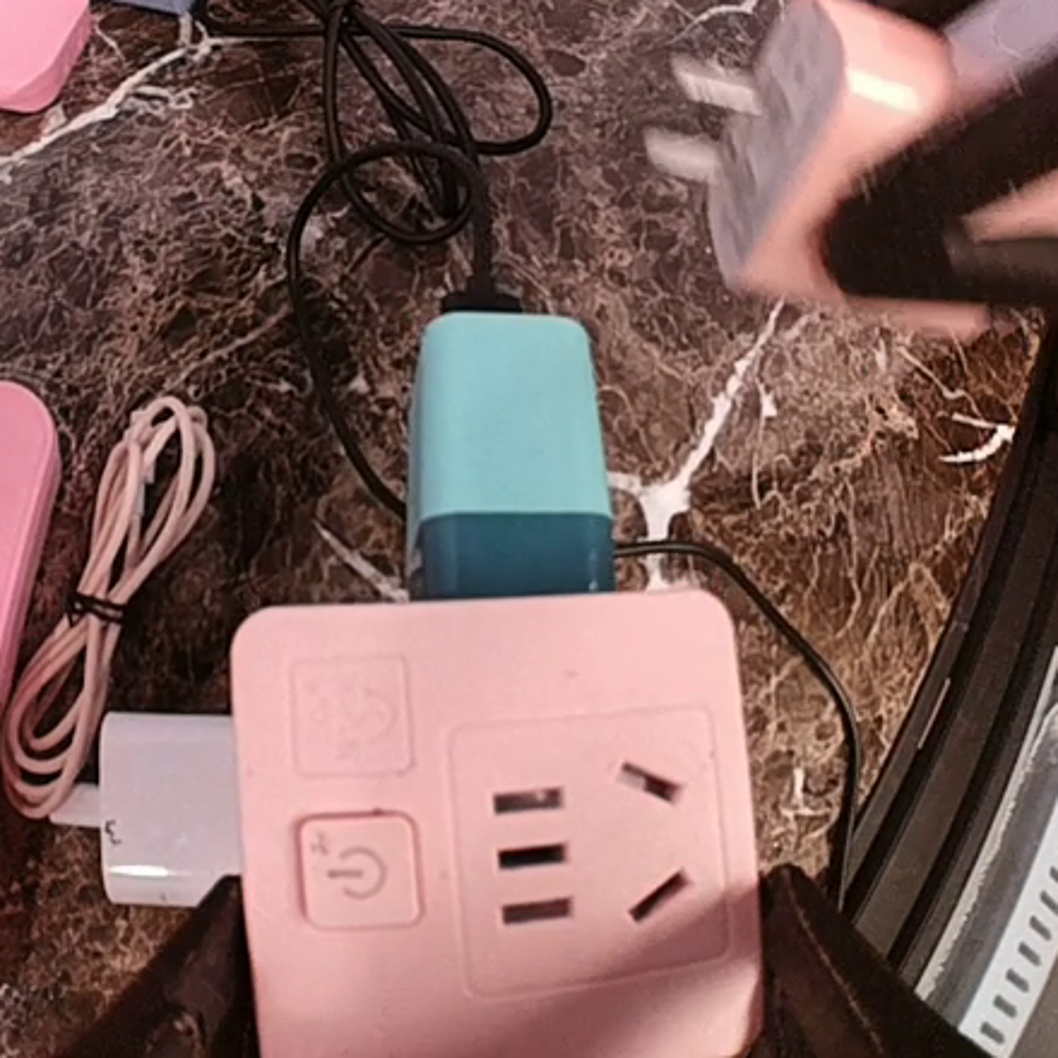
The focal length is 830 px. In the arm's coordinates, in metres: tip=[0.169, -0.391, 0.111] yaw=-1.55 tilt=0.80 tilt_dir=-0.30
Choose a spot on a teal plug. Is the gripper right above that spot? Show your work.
Teal plug: pixel (508, 458)
Spot straight below the gripper: (520, 921)
Gap right in the picture ≈ -0.001 m
Gap up in the picture ≈ 0.060 m
Picture right, in the arm's axes = (cos(yaw), sin(yaw)) = (cos(-1.55), sin(-1.55)) = (0.021, -1.000)
Picture up, in the arm's axes = (-sin(yaw), cos(yaw)) = (1.000, 0.021)
Move = gap right * picture right + gap up * picture up = -0.001 * (0.021, -1.000) + 0.060 * (1.000, 0.021) = (0.060, 0.002) m
Goal = tip + move = (0.169, -0.391) + (0.060, 0.002) = (0.229, -0.389) m
Length of the move = sqrt(0.060^2 + 0.002^2) = 0.060 m
Lined up (within 0.02 m)? 0.060 >= 0.02, so no
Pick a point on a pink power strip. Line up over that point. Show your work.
Pink power strip: pixel (498, 792)
Spot straight below the gripper: (520, 921)
Gap right in the picture ≈ -0.007 m
Gap up in the picture ≈ 0.017 m
Picture right, in the arm's axes = (cos(yaw), sin(yaw)) = (cos(-1.55), sin(-1.55)) = (0.021, -1.000)
Picture up, in the arm's axes = (-sin(yaw), cos(yaw)) = (1.000, 0.021)
Move = gap right * picture right + gap up * picture up = -0.007 * (0.021, -1.000) + 0.017 * (1.000, 0.021) = (0.017, 0.007) m
Goal = tip + move = (0.169, -0.391) + (0.017, 0.007) = (0.186, -0.384) m
Length of the move = sqrt(0.017^2 + 0.007^2) = 0.018 m
Lined up before the move (within 0.02 m)? 0.018 < 0.02, so yes
